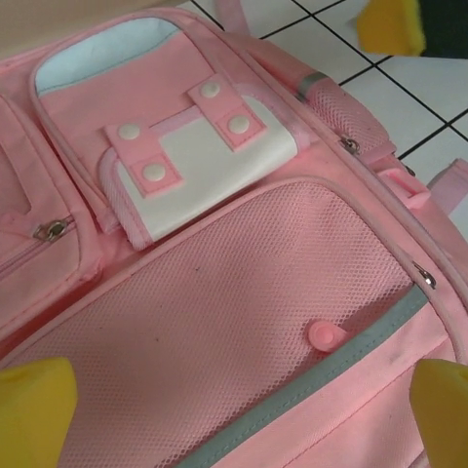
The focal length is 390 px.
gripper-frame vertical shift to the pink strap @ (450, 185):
4.0 centimetres down
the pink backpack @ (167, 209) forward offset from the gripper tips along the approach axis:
12.6 centimetres
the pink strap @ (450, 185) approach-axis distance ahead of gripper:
26.0 centimetres
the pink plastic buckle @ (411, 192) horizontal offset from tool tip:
10.9 centimetres to the right
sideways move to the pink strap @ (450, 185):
18.8 centimetres to the right
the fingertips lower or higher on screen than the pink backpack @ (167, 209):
lower
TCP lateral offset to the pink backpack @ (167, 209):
4.1 centimetres to the left
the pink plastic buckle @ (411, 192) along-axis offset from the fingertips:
16.5 centimetres
